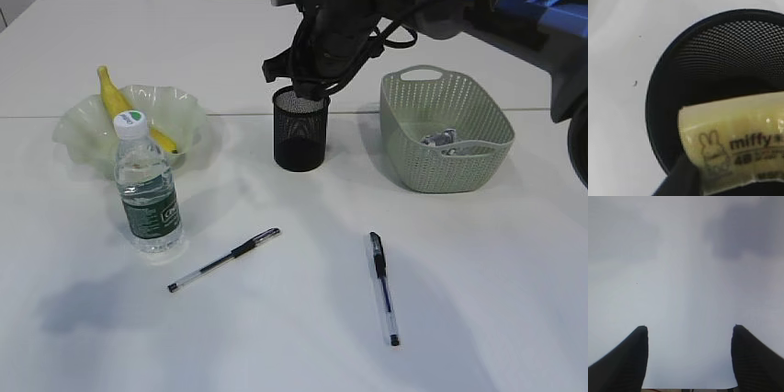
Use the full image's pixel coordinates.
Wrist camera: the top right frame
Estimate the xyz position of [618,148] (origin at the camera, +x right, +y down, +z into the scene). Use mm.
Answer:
(-41, 31, 268)

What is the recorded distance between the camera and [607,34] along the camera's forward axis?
0.942 ft

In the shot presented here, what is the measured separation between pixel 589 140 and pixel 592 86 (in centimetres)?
3.4

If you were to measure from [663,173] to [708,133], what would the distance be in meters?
0.162

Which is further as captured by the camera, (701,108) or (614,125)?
(614,125)

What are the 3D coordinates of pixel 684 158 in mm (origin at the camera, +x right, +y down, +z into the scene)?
(0, 16, 113)

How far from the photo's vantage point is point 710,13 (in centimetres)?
28.3

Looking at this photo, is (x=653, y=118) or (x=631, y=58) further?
(x=631, y=58)

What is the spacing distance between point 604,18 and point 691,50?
124 millimetres

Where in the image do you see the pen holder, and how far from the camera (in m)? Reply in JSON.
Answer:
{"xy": [751, 65], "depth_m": 0.234}

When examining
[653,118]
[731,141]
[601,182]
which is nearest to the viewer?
[731,141]

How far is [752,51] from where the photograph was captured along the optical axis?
8.27 inches

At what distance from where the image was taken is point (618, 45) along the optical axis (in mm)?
285

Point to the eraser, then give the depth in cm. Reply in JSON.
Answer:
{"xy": [743, 137], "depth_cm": 10.4}

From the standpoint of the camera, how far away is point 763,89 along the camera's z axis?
26.0 centimetres

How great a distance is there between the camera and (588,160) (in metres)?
0.269

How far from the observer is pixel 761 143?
104 mm

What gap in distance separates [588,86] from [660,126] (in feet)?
0.418

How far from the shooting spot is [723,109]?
10.7 cm
